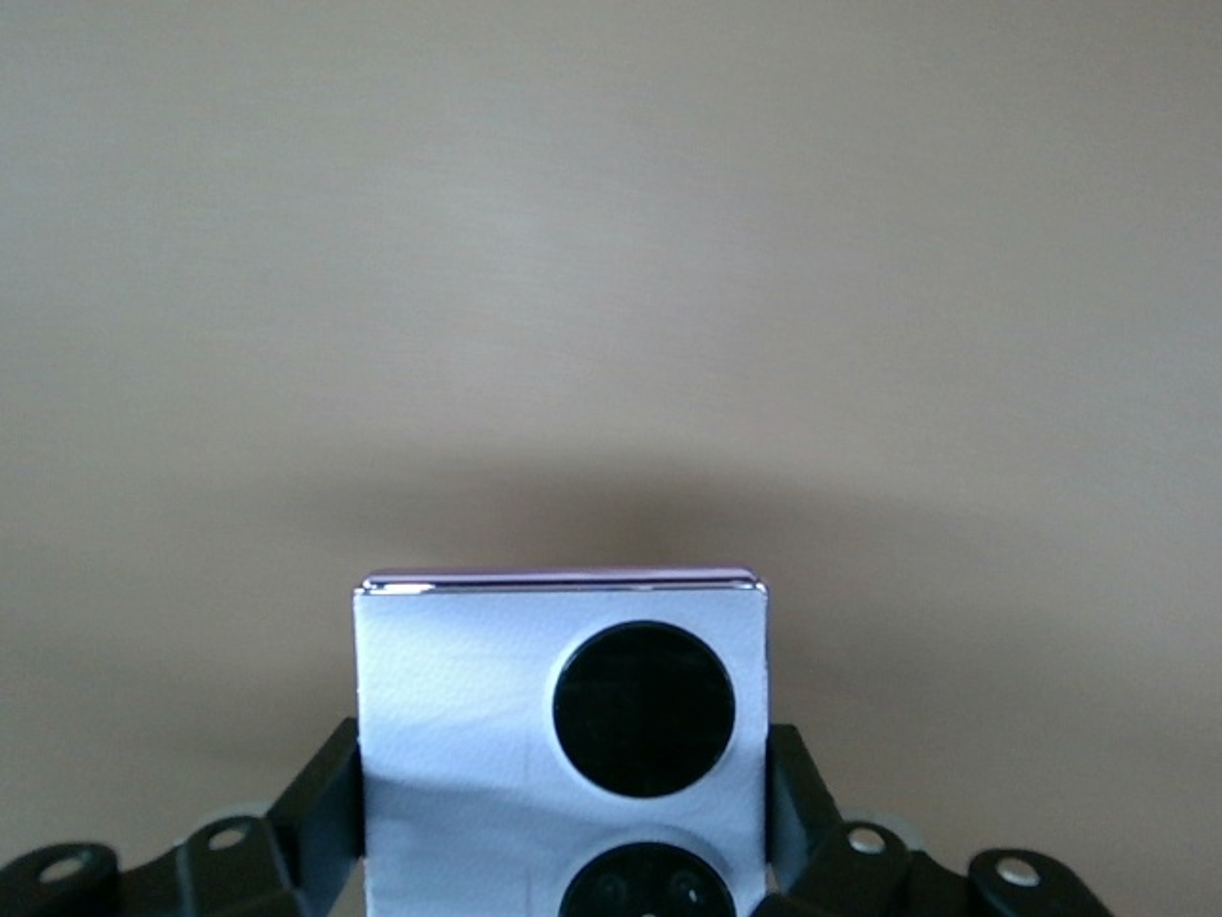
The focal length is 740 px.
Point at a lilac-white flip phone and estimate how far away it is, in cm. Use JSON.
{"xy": [562, 738], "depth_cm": 12.6}
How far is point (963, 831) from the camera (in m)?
0.244
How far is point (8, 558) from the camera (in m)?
0.232
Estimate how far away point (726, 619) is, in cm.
12.8
